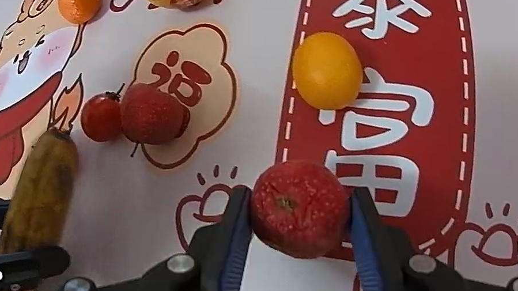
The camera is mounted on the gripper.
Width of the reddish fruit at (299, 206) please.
roughly 1.2 in
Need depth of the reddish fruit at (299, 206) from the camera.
roughly 4.1 in
